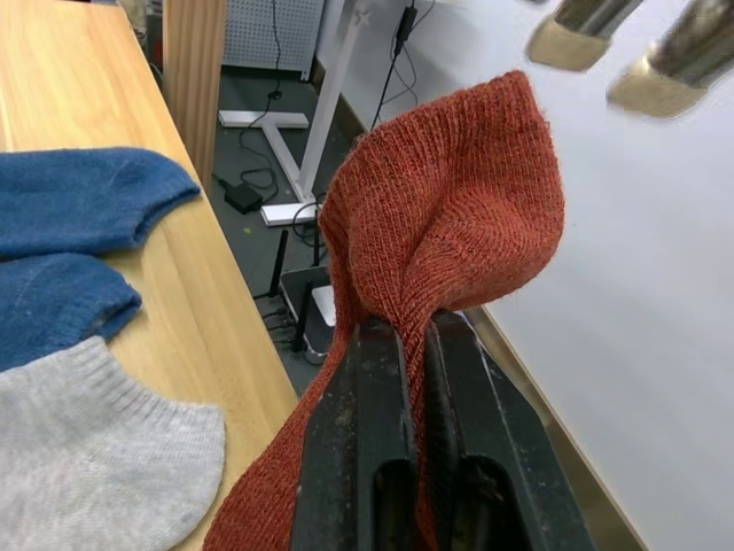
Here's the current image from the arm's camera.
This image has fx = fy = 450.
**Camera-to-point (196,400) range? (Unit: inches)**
roughly 8.7in

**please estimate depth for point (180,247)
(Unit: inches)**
roughly 10.8in

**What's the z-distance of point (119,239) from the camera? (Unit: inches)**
roughly 9.7in

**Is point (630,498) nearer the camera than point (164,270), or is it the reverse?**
point (164,270)

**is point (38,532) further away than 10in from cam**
no

